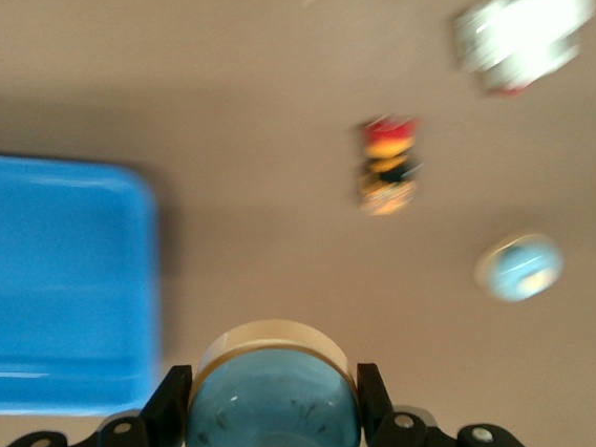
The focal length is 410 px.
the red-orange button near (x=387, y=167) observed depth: 349 millimetres.
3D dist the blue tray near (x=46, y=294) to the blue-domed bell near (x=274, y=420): 365 millimetres.
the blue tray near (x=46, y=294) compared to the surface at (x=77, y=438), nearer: The blue tray near (x=46, y=294).
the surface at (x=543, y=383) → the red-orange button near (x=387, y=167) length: 358 millimetres.
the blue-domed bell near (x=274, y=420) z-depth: 118 millimetres.
